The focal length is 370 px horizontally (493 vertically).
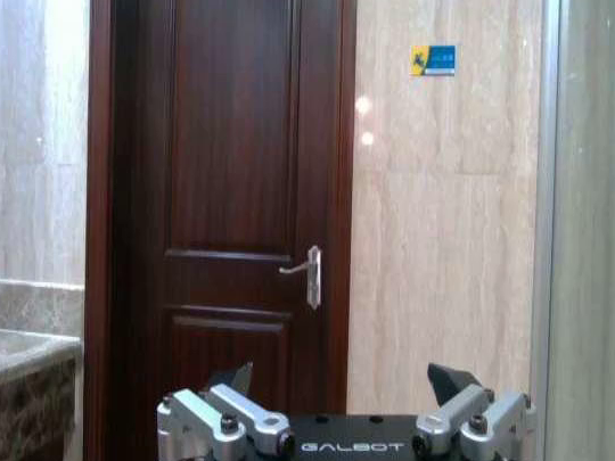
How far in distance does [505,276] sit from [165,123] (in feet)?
3.625

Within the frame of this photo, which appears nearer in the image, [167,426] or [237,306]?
[167,426]

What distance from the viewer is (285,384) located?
117.0 cm

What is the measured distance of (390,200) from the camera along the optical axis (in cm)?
104.7

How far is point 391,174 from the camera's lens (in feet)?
3.445

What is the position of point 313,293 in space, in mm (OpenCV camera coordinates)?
(21, 147, 1151)

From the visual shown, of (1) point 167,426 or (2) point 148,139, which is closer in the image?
(1) point 167,426

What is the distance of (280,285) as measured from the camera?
1181 mm

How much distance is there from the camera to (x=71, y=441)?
117.1 cm

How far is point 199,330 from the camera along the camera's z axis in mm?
1219

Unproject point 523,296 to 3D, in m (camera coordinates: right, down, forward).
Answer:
(0.589, 0.135, 0.980)

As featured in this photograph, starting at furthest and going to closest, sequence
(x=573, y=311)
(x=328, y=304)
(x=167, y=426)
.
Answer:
(x=328, y=304) → (x=573, y=311) → (x=167, y=426)

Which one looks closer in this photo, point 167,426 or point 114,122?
point 167,426

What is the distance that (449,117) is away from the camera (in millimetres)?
1031

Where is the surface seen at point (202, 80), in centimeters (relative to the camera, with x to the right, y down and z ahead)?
(-34.3, -36.8, 124.7)

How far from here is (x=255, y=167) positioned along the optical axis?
1.210 metres

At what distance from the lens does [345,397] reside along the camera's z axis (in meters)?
1.039

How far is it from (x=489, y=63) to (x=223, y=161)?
82.0 cm

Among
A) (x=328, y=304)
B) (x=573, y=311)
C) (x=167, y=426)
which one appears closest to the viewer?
(x=167, y=426)

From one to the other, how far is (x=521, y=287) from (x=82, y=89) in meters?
1.388

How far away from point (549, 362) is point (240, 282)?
89.2 centimetres

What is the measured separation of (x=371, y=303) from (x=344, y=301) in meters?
0.079

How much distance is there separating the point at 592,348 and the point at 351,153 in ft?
2.180
